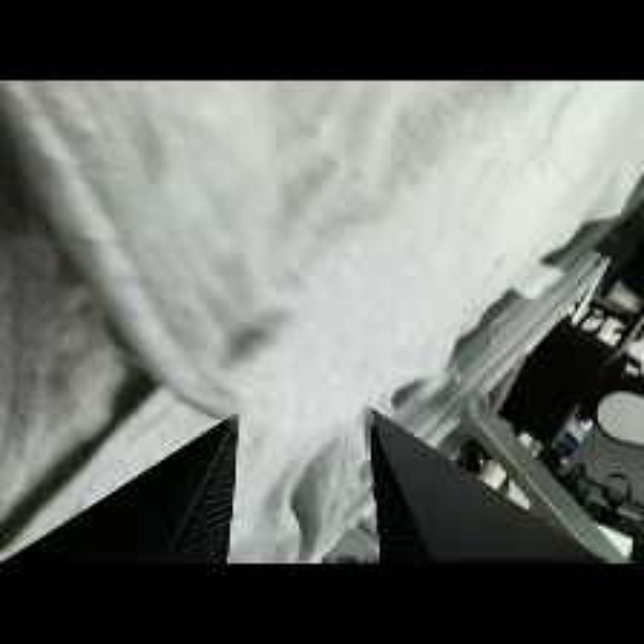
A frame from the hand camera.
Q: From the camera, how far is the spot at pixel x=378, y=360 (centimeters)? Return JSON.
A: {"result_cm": 40.3}
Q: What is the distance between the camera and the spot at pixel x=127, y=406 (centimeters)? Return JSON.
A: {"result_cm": 23.0}
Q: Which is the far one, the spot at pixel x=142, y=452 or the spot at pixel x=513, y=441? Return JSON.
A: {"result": "spot at pixel x=513, y=441"}
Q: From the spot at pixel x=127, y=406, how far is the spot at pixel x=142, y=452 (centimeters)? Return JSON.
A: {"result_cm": 2.8}
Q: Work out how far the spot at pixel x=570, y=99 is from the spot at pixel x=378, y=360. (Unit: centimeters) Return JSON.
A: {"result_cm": 19.6}
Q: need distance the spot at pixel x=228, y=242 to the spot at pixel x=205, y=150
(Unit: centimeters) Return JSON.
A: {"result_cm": 3.8}
